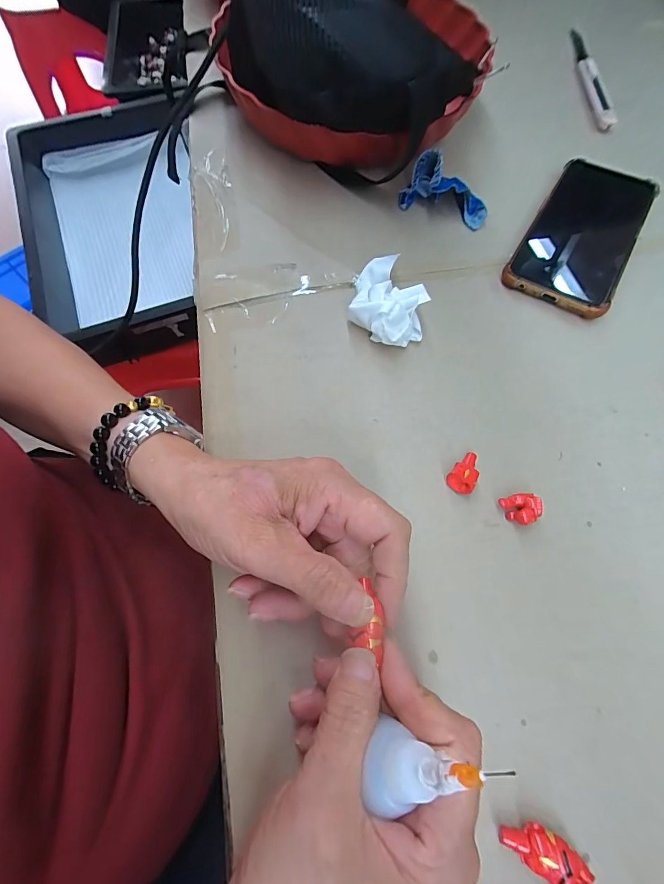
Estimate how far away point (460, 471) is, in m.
0.238
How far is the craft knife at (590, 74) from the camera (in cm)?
41.2
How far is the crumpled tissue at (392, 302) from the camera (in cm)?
28.0
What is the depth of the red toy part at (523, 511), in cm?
23.7
